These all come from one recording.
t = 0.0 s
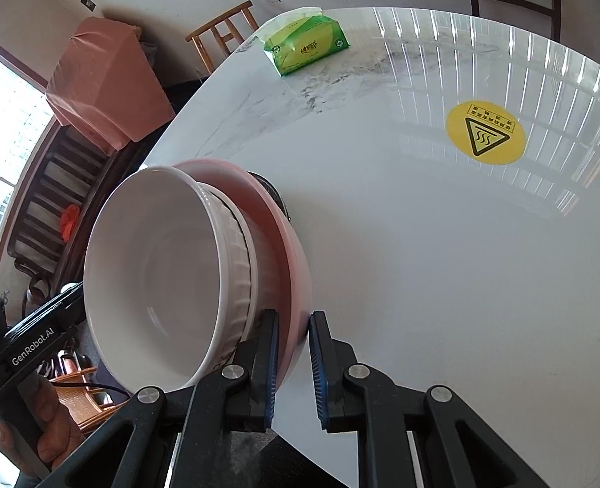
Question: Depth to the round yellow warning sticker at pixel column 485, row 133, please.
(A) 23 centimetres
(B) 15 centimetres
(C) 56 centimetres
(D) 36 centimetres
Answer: A

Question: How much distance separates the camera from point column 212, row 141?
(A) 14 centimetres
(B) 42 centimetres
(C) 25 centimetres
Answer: B

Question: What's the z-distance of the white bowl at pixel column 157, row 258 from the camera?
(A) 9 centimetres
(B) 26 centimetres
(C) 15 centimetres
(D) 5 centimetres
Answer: C

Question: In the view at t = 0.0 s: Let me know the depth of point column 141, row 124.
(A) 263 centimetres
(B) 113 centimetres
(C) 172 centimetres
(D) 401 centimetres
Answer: C

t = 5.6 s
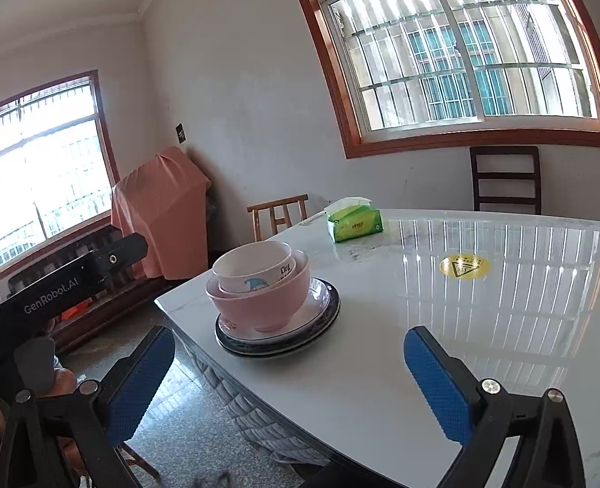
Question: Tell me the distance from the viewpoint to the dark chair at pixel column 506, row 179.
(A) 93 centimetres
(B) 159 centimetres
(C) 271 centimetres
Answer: A

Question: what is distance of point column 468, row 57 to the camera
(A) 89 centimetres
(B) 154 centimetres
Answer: A

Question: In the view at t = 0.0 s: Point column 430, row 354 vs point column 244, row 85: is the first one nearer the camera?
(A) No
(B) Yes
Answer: B

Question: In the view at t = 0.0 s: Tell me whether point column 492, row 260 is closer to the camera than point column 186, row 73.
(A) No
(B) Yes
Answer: B

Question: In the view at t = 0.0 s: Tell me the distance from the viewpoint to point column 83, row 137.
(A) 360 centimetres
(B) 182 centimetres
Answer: B

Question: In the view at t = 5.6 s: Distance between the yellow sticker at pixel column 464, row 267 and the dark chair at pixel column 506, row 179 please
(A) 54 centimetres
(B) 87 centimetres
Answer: B

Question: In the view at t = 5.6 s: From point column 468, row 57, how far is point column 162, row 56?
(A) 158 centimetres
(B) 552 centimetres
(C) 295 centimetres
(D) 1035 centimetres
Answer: C

